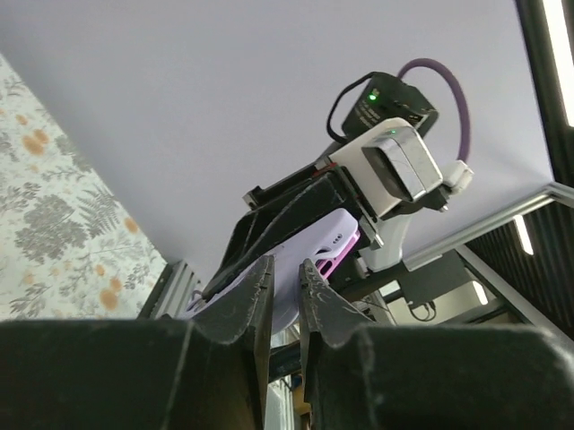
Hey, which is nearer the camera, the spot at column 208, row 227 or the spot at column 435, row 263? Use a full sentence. When the spot at column 208, row 227 and the spot at column 435, row 263 are compared by distance to the camera, the closer is the spot at column 208, row 227.
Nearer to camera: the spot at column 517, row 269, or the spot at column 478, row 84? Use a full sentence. The spot at column 517, row 269 and the spot at column 478, row 84 differ in depth, and the closer of them is the spot at column 478, row 84.
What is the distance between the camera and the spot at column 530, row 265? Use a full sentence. From the viewpoint of this photo, the spot at column 530, row 265 is 385.8 centimeters away.
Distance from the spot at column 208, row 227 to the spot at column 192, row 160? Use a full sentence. A string stretched from the spot at column 192, row 160 to the spot at column 208, row 227 would measure 17.2 centimeters.
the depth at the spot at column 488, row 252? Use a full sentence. The depth of the spot at column 488, row 252 is 478.9 centimeters.
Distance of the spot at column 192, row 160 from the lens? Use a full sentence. The camera sees the spot at column 192, row 160 at a depth of 81.7 centimeters.
